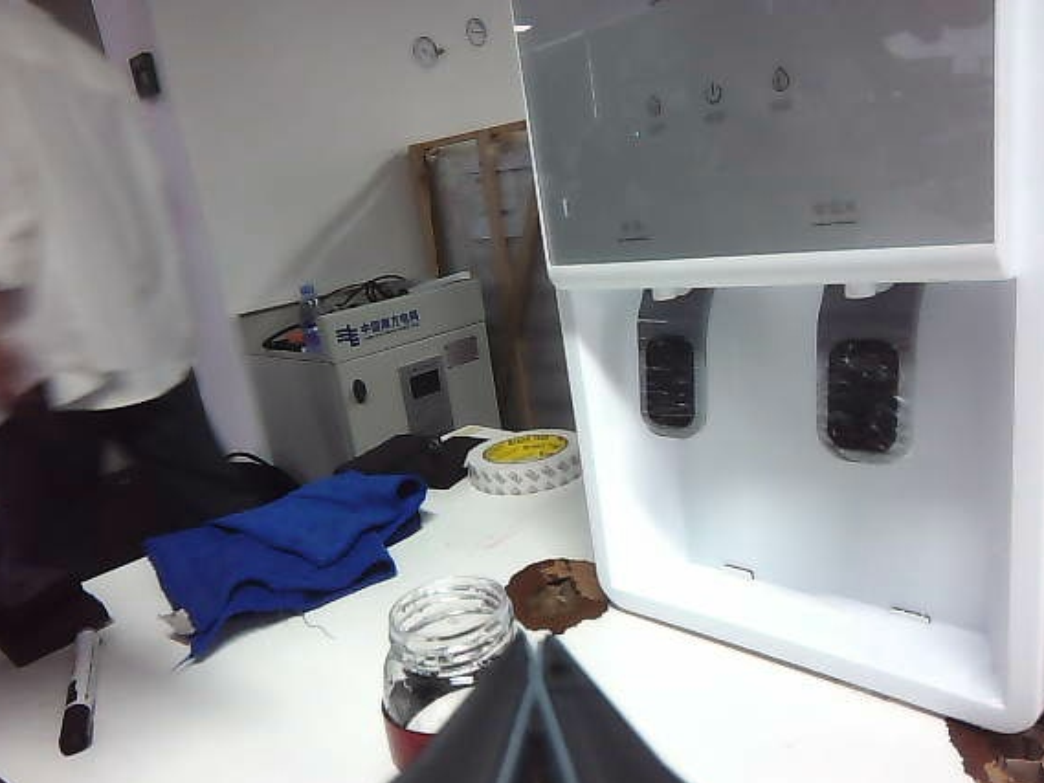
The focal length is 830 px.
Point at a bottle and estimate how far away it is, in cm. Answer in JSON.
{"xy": [450, 642], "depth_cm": 28.8}
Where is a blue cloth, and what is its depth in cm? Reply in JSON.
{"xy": [290, 540], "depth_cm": 67.3}
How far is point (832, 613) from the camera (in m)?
0.455
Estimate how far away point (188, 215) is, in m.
2.028
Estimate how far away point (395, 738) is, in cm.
30.0
